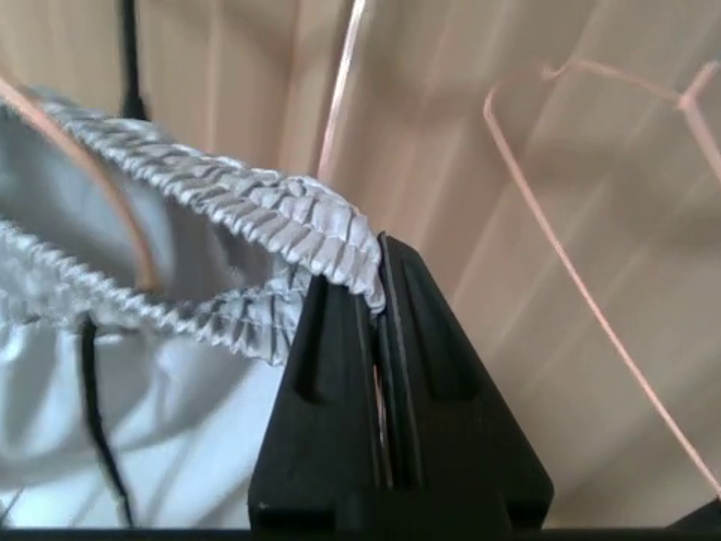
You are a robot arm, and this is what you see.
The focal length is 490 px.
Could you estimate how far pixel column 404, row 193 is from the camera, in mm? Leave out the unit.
679

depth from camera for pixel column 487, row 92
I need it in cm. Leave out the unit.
56.4

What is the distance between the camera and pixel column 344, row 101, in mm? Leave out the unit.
625

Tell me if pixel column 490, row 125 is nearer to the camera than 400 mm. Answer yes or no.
no

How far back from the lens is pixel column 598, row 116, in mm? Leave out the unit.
543

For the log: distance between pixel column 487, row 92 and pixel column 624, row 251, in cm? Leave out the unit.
26.6

